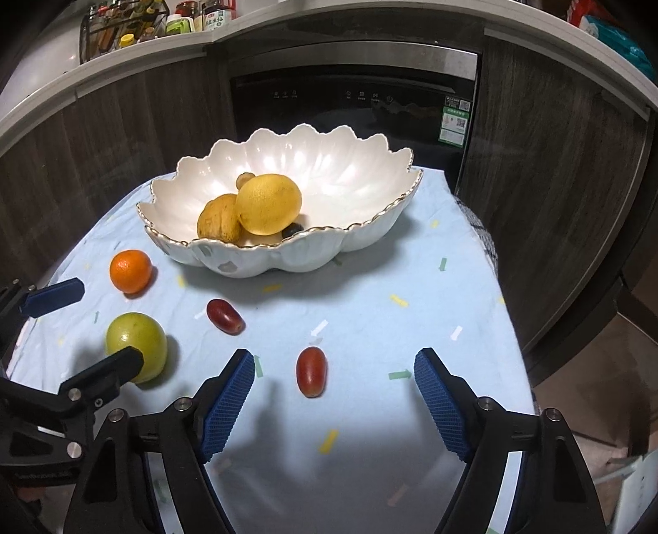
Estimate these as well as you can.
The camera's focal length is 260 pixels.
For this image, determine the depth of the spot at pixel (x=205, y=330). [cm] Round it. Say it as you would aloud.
Seventeen centimetres.

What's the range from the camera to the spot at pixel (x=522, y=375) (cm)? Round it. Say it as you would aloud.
Thirteen centimetres.

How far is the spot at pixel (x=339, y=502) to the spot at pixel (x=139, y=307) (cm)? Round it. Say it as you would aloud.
Twenty-two centimetres.

